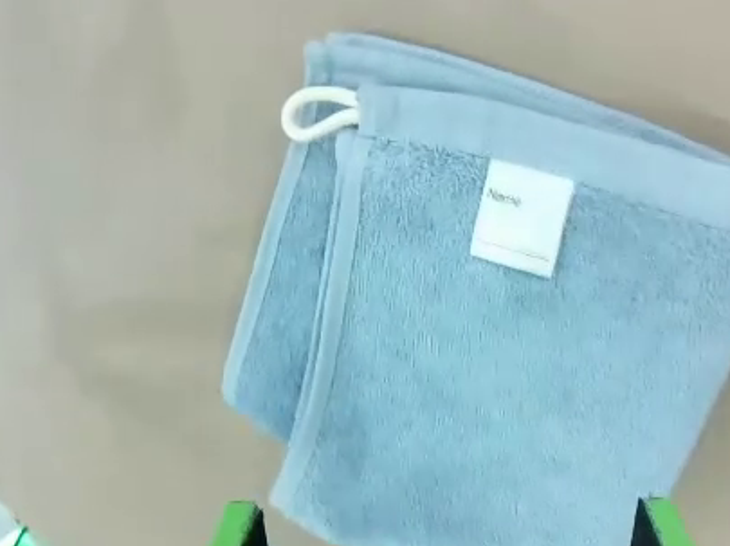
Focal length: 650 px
Q1. Depth of the spot at pixel 687,170 from the viewer? Answer in a sentence.
A1. The spot at pixel 687,170 appears at a camera distance of 175 mm.

Q2. Depth of the spot at pixel 556,509 from the viewer? Answer in a sentence.
A2. The spot at pixel 556,509 appears at a camera distance of 223 mm.

Q3. Depth of the spot at pixel 2,231 from the viewer? Answer in a sentence.
A3. The spot at pixel 2,231 appears at a camera distance of 366 mm.

Q4. Depth of the spot at pixel 247,217 from the viewer? Answer in a sentence.
A4. The spot at pixel 247,217 appears at a camera distance of 285 mm.

